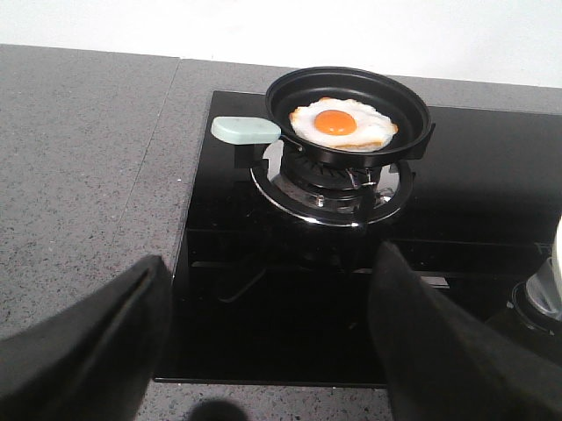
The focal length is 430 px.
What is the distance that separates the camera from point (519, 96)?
2.227 feet

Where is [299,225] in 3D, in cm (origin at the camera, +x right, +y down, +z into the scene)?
(1.8, 3.4, 41.7)

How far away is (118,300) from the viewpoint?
0.283ft

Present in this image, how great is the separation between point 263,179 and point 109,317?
365 mm

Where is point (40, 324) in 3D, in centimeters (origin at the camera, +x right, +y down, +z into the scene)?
(-4.2, 2.3, 7.6)

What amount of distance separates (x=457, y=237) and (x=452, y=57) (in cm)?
37.4

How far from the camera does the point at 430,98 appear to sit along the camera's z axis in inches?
25.48

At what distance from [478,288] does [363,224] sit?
0.113 meters

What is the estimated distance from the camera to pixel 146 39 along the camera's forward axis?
0.654 m

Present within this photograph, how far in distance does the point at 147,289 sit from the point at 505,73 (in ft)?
2.459

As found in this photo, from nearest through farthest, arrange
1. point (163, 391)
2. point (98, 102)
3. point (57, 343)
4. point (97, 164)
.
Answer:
point (57, 343) → point (163, 391) → point (97, 164) → point (98, 102)

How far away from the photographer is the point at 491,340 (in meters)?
0.078

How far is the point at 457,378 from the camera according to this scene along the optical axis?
0.078 metres

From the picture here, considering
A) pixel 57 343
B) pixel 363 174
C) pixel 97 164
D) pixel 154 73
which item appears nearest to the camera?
pixel 57 343

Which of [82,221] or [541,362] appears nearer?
[541,362]

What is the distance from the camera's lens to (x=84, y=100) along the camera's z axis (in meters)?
0.558

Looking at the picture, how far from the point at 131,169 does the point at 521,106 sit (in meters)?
0.565

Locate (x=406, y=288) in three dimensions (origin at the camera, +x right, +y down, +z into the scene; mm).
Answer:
(29, 23, 101)

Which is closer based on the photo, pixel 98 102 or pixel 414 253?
pixel 414 253

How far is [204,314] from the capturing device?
0.337 m

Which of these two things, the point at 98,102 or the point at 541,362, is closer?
the point at 541,362

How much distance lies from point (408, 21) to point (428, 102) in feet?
0.402

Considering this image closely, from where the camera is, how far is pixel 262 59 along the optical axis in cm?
67.8
